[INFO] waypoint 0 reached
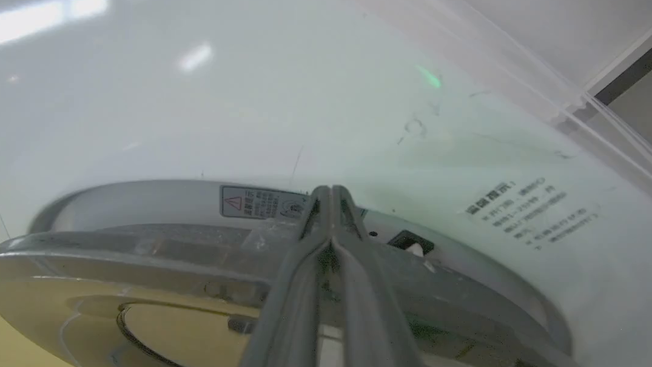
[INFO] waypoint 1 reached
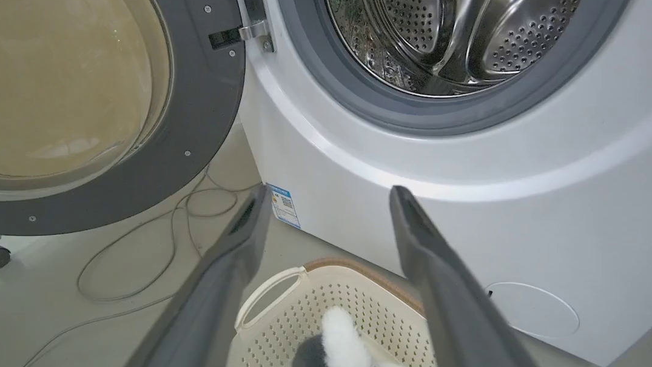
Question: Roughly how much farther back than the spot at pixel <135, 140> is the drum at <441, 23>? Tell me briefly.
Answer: Depth difference is 21.7 centimeters.

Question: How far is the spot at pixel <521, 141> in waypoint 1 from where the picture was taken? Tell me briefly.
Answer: 29.8 centimeters.

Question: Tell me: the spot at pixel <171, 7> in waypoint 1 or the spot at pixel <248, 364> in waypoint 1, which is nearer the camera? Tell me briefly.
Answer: Pretty sure it's the spot at pixel <171, 7> in waypoint 1.

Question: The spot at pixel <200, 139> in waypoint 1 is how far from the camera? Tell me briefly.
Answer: Maybe 44.1 centimeters.

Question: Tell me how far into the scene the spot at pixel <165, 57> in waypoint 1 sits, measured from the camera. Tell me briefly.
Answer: 36.1 centimeters, roughly.

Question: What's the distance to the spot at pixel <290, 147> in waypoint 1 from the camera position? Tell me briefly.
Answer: 50.2 centimeters from the camera.

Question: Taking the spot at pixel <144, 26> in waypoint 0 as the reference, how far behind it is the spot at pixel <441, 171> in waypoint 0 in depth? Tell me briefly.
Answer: Around 2.4 centimeters deeper.

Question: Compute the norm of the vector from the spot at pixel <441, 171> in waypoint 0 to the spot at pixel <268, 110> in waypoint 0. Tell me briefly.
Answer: About 6.9 centimeters.

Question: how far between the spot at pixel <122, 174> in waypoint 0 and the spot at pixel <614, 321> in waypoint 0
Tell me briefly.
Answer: It comes to 28.4 centimeters.

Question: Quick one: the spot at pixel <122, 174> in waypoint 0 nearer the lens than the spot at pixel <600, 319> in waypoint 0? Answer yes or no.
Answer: Yes.

